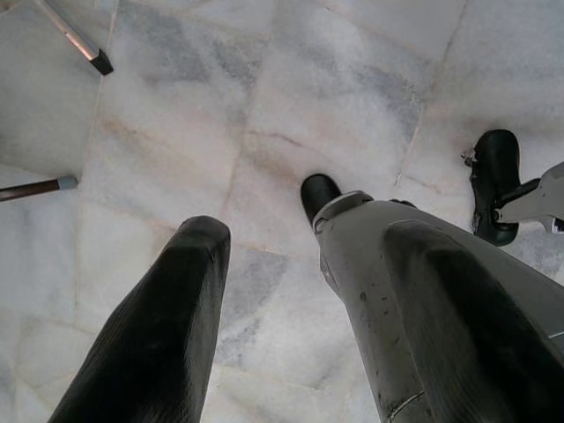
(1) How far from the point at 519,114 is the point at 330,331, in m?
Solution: approx. 0.489 metres
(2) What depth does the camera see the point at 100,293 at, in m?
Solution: approx. 0.675 metres
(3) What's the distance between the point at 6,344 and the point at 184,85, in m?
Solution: approx. 0.615 metres
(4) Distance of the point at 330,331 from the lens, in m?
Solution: approx. 0.662 metres
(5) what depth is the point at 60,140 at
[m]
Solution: approx. 0.631 metres
